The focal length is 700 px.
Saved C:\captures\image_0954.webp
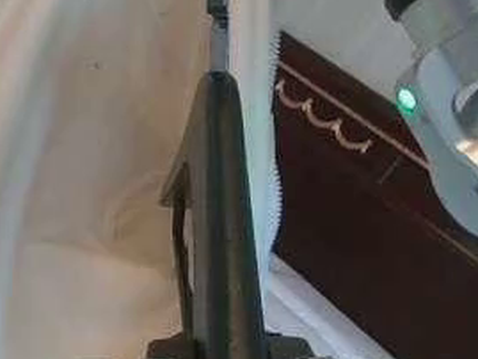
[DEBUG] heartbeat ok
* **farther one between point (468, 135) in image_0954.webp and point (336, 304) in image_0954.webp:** Point (336, 304) in image_0954.webp
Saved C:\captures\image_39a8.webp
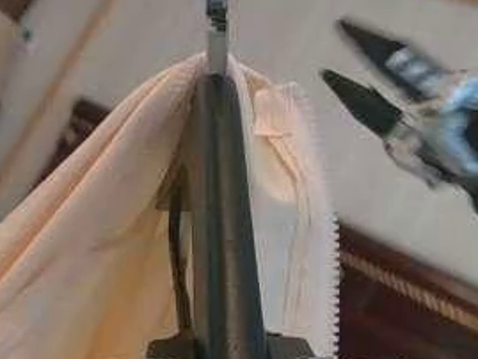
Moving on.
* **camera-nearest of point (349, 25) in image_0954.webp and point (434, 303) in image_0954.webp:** Point (434, 303) in image_0954.webp
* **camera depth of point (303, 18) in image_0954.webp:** 2.17 m
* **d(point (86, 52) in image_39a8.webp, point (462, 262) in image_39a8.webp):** 1.55 m
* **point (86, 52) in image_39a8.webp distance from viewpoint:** 2.63 m
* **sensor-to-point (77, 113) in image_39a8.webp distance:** 2.45 m
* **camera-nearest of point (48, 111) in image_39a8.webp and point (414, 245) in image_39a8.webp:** Point (414, 245) in image_39a8.webp
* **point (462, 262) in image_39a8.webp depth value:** 1.87 m
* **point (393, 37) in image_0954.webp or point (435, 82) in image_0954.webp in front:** Point (435, 82) in image_0954.webp
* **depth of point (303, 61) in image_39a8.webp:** 2.26 m
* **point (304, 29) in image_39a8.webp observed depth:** 2.30 m
